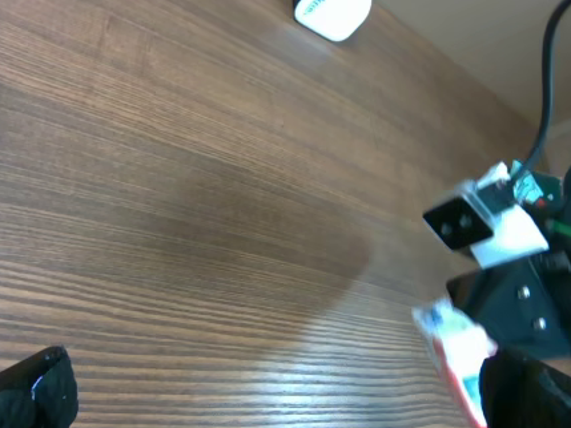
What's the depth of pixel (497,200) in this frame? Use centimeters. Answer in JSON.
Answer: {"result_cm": 29.8}
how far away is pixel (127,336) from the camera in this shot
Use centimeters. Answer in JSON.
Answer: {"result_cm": 28.5}
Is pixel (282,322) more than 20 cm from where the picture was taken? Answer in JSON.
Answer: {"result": true}
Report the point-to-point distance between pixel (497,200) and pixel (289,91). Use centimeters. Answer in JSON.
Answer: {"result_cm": 26.0}
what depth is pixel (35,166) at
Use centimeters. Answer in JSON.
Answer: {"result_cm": 28.4}
